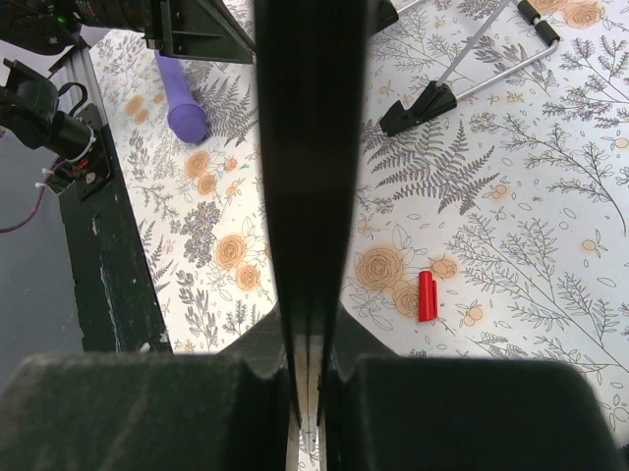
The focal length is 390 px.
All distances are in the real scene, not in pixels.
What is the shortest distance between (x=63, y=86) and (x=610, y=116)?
0.832 metres

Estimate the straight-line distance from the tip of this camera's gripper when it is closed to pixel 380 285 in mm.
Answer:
204

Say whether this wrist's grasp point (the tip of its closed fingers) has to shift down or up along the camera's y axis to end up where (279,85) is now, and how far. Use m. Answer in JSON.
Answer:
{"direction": "up", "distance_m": 0.035}

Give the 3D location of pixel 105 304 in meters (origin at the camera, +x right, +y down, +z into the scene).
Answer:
(-0.265, 0.082, 0.485)

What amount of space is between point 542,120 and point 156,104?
521mm

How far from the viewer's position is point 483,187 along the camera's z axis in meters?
0.335

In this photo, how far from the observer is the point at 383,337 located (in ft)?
1.073

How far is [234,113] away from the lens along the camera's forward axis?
1.655 ft

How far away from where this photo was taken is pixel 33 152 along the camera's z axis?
707mm

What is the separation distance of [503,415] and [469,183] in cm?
34.0

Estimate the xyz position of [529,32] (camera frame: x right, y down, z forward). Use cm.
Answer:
(20.7, -20.0, 36.8)

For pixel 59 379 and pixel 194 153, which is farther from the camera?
pixel 194 153

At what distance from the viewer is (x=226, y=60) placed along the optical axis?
0.387 metres

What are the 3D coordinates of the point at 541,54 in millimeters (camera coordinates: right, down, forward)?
(208, -171, 352)

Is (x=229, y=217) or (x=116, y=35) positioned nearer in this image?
(x=229, y=217)

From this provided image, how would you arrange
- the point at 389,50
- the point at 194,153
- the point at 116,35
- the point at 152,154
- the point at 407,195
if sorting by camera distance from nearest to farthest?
the point at 407,195
the point at 389,50
the point at 194,153
the point at 152,154
the point at 116,35

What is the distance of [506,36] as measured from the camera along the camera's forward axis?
14.83 inches

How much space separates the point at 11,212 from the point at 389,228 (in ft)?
2.218

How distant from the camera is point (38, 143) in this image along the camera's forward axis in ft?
1.805

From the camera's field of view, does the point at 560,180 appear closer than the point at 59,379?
No

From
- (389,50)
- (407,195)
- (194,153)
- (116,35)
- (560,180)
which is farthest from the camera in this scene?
(116,35)

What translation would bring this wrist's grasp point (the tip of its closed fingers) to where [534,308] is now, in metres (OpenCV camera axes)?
(0.166, 0.033, 0.138)

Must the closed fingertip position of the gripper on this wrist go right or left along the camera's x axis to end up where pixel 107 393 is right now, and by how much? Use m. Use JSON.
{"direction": "left", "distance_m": 0.016}

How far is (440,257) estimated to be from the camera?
330mm

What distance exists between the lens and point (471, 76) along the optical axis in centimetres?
37.8

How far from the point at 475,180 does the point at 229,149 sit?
29.4 cm

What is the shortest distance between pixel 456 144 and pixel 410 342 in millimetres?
187
